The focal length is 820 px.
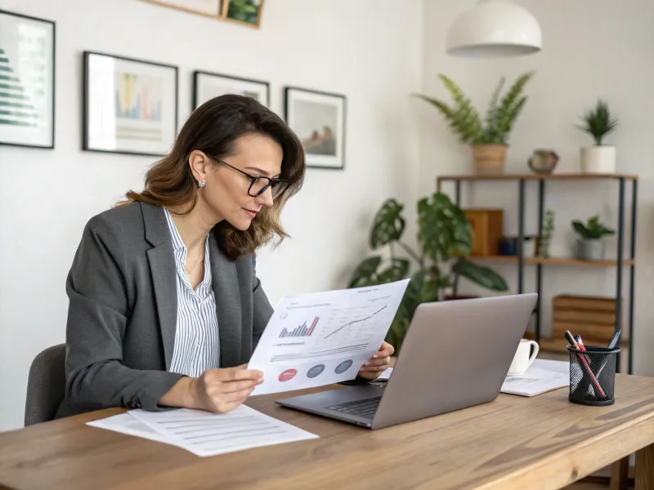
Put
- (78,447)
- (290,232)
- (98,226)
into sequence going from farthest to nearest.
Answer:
1. (290,232)
2. (98,226)
3. (78,447)

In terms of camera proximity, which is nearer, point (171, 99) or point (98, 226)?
point (98, 226)

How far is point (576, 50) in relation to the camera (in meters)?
4.50

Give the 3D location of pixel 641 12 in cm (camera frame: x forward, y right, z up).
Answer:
(430, 165, 122)

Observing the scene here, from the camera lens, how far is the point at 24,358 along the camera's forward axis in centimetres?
313

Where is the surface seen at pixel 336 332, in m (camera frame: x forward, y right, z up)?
(1.48, 0.02, -0.16)

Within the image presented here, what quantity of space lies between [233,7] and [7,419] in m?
2.06

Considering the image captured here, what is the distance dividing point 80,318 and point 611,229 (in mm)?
3398

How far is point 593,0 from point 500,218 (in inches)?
50.5

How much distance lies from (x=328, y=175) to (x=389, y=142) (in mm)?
621

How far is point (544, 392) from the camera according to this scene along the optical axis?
1678mm

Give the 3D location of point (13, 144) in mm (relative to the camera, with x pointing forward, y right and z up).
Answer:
(2988, -1143, 365)

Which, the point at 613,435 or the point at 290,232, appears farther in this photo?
the point at 290,232

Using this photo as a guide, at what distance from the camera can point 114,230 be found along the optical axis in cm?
175

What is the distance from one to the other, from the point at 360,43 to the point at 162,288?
3122mm

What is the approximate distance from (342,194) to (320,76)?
0.65 metres

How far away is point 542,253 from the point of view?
4500mm

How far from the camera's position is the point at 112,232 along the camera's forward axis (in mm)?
1742

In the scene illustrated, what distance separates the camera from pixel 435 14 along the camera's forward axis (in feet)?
16.4

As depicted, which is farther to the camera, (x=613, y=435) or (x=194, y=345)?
(x=194, y=345)

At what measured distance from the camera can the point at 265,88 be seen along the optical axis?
157 inches

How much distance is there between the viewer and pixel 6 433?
1311mm

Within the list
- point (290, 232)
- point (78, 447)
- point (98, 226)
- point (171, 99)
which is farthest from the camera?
point (290, 232)
